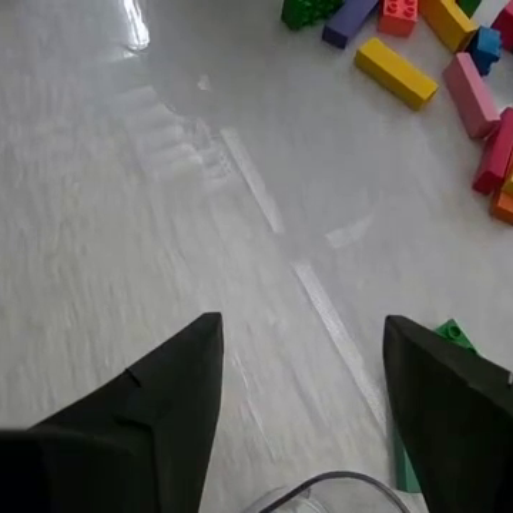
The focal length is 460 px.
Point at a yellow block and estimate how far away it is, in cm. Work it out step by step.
Position in the image: (384, 64)
Edge pixels: (361, 47), (429, 99)
Size in pixels = √((429 - 361)² + (99 - 47)²) = 86 px
Real size ≈ 7.6 cm
Depth = focal length · real size / size in pixels = 460 · 7.6 / 86 = 40.7 cm
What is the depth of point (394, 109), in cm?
40.3
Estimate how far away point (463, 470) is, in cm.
7.7
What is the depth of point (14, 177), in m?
0.336
